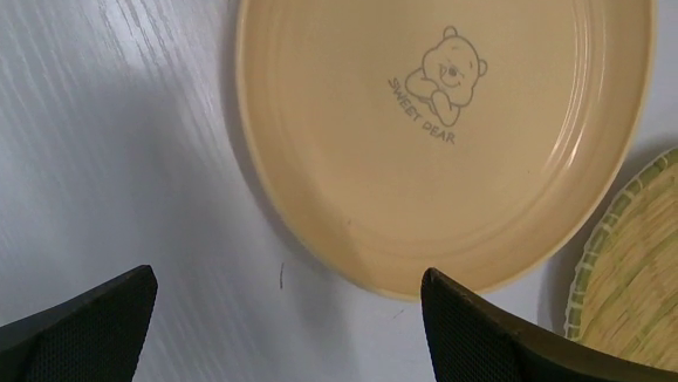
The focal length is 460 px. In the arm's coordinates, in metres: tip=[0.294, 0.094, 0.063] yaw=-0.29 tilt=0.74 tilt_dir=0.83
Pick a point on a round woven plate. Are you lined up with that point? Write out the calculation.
Round woven plate: pixel (622, 313)
Going straight down, the gripper lands at: (243, 236)
Gap right in the picture ≈ 0.234 m
Gap up in the picture ≈ -0.066 m
Picture right, in the arm's axes = (cos(yaw), sin(yaw)) = (cos(-0.29), sin(-0.29)) = (0.958, -0.286)
Picture up, in the arm's axes = (-sin(yaw), cos(yaw)) = (0.286, 0.958)
Move = gap right × picture right + gap up × picture up = 0.234 × (0.958, -0.286) + (-0.066) × (0.286, 0.958) = (0.205, -0.130) m
Target = tip + move = (0.294, 0.094) + (0.205, -0.130) = (0.499, -0.036) m
Length of the move = √(0.205² + (-0.130)²) = 0.243 m
Lined up (within 0.02 m)? 0.243 ≥ 0.02, so no
